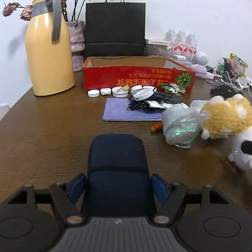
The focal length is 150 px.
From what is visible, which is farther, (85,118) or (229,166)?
(85,118)

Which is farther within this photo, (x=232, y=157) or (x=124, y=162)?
(x=232, y=157)

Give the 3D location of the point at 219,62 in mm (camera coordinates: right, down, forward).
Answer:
(590, -417, 740)

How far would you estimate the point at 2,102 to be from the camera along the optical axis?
689mm

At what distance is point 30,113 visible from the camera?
0.966ft

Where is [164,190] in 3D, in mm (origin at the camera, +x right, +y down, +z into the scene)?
(29, 47, 99)

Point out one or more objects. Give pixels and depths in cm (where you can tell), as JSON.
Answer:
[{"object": "crumpled clear plastic bag", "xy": [179, 125]}, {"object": "purple cloth", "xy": [124, 113], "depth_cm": 28.6}, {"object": "open red cardboard box", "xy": [138, 77], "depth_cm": 37.2}, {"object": "yellow thermos", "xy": [48, 47], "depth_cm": 30.5}, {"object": "dark navy pouch", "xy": [117, 162], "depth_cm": 13.1}]

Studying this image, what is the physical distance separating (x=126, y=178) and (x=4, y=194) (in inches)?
6.46

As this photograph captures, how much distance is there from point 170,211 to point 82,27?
67.4 cm

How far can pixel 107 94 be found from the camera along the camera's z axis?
1.184 ft

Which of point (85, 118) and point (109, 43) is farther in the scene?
point (109, 43)

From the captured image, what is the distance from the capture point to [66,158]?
0.191 metres

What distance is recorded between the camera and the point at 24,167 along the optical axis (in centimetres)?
16.9

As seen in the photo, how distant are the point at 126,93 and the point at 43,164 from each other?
0.248m

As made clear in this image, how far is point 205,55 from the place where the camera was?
659 millimetres

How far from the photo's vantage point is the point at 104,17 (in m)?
0.486

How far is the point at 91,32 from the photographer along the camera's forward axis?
0.514 meters

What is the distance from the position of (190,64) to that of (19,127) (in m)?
0.706
